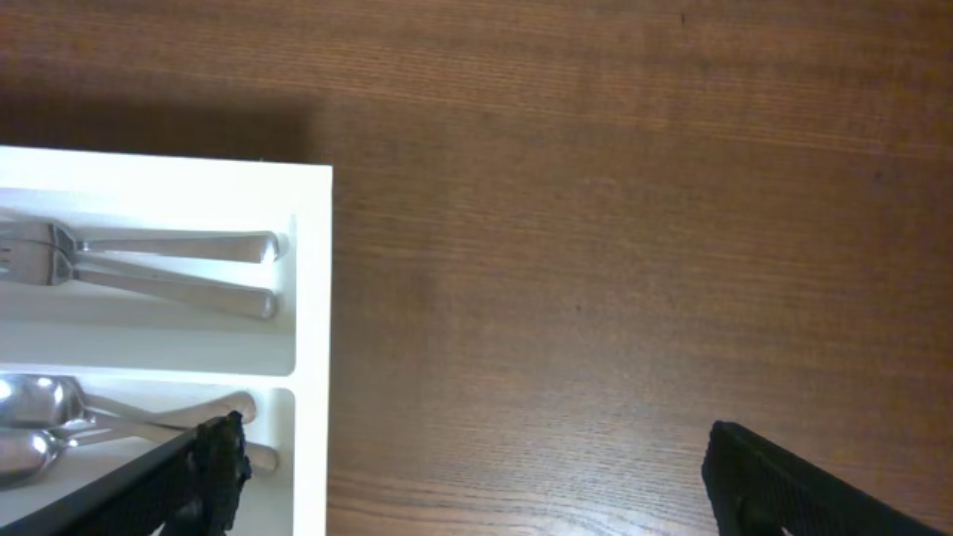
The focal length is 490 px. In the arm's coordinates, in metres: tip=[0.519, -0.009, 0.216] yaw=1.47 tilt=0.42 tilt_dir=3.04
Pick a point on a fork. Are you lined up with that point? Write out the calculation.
Fork: at (34, 262)
Spot straight below the gripper: (473, 318)
Error right in the picture: about -0.277 m
Error up in the picture: about 0.035 m
Picture right, in the arm's axes = (cos(yaw), sin(yaw)) = (cos(1.47), sin(1.47)) = (0.101, 0.995)
Picture up, in the arm's axes = (-sin(yaw), cos(yaw)) = (-0.995, 0.101)
Move = error right * picture right + error up * picture up = -0.277 * (0.101, 0.995) + 0.035 * (-0.995, 0.101) = (-0.063, -0.272) m
New position = tip + move = (0.519, -0.009) + (-0.063, -0.272) = (0.456, -0.281) m
Length of the move = sqrt((-0.063)^2 + (-0.272)^2) = 0.279 m
Lined up (within 0.02 m)? 0.279 >= 0.02, so no
